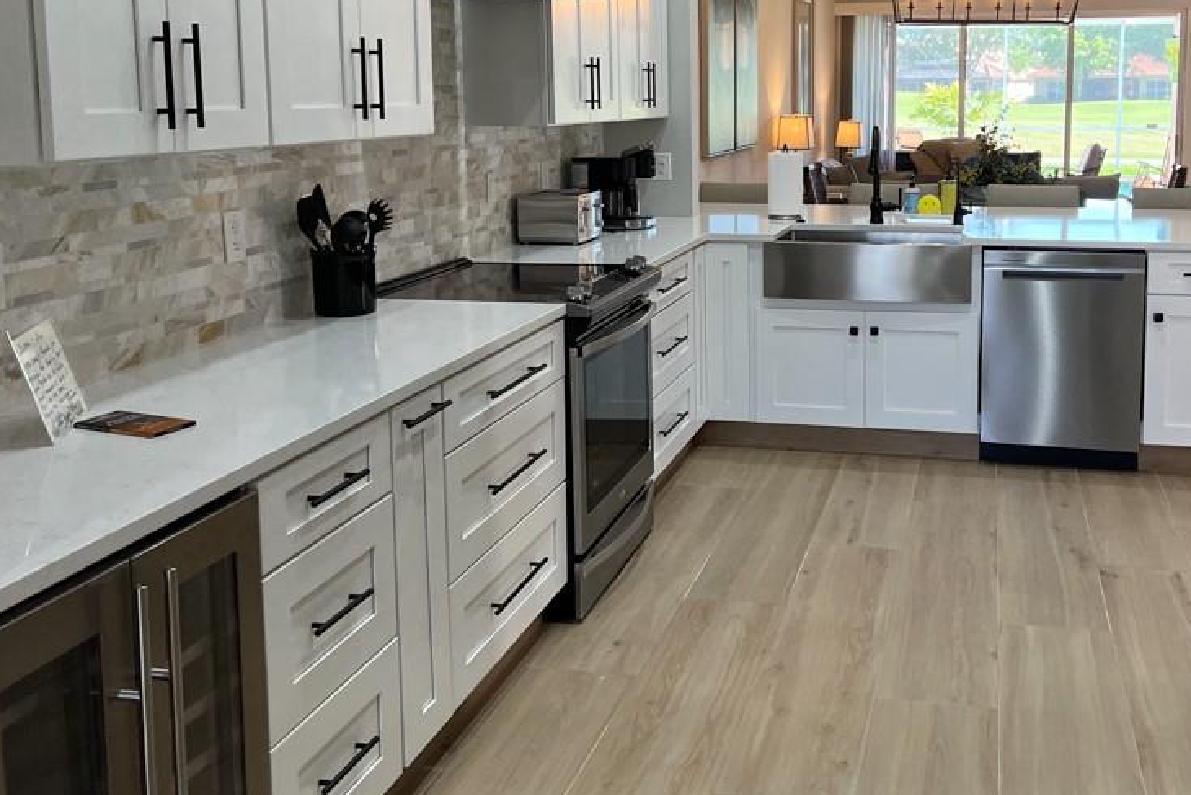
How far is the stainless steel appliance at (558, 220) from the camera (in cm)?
423.8
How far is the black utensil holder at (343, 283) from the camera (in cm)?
288.9
